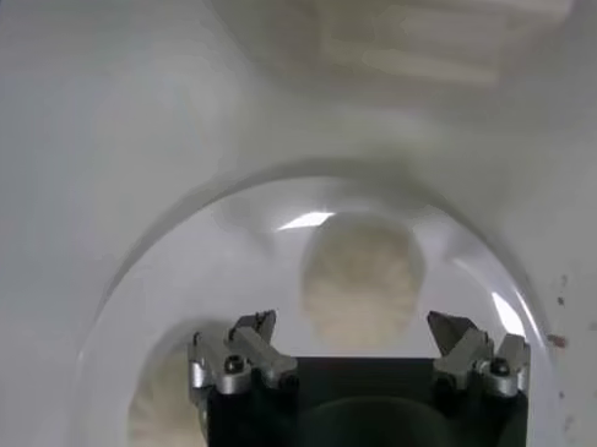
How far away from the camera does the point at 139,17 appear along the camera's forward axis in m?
0.31

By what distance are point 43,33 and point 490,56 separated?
34.2 centimetres

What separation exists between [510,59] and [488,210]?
0.13 meters

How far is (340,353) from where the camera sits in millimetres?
279

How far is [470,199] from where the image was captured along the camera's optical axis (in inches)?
11.58

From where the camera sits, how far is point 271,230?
28.4 centimetres

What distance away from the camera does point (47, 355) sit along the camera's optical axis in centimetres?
28.2

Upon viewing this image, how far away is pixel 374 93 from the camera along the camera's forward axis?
0.30m

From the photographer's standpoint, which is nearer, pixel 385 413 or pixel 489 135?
pixel 385 413

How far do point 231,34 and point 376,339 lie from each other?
0.827 feet

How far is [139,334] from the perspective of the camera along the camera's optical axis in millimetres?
274

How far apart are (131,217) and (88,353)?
93mm

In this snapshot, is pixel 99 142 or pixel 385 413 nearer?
pixel 385 413

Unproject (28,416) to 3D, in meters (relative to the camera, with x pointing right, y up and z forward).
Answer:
(-0.175, -0.127, 0.277)

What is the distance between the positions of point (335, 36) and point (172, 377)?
0.28 meters

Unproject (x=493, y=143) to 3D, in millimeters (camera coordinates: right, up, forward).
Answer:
(152, 62, 300)

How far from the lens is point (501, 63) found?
30.8cm

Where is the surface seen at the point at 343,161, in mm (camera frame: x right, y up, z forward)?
(34, 47, 298)

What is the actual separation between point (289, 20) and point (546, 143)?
22.3 cm

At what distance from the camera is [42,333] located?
28.4cm
